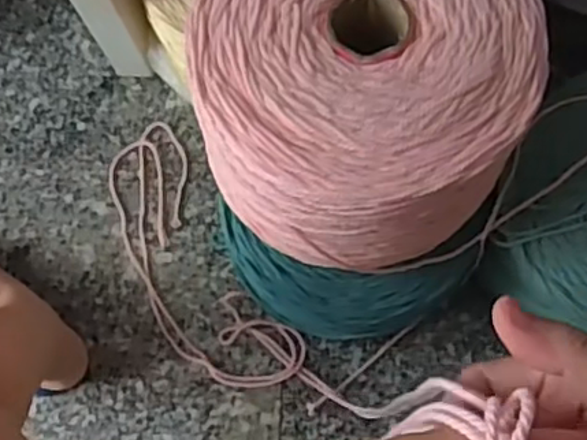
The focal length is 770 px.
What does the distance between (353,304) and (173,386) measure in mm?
229

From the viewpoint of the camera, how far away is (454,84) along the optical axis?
45.3 cm

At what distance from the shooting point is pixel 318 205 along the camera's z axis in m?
0.46

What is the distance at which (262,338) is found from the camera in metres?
0.75

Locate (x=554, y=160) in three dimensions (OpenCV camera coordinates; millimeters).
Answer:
(203, -46, 593)

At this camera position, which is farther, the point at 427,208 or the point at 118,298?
the point at 118,298

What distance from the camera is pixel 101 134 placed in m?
0.80

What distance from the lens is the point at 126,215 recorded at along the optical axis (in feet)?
2.56

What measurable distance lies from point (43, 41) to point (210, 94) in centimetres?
43.7

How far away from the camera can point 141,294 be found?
76.2cm

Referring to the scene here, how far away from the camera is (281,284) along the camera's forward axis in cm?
61.1

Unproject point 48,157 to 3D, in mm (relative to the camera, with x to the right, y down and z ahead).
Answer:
(-250, -64, 797)

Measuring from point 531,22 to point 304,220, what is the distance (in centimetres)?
18.8

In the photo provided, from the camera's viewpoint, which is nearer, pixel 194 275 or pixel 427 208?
pixel 427 208

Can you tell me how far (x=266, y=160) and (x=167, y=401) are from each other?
0.37m

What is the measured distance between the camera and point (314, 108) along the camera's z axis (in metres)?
0.45

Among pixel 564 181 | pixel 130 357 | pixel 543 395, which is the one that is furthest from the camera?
pixel 130 357

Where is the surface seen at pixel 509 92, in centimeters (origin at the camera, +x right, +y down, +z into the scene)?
(12.9, -7.6, 45.7)

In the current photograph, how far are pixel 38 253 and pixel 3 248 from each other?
0.118 ft

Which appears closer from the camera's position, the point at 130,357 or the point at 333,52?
the point at 333,52

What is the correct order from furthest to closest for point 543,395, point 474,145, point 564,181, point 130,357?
point 130,357
point 564,181
point 474,145
point 543,395

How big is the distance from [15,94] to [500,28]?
1.768ft

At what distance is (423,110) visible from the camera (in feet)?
1.46
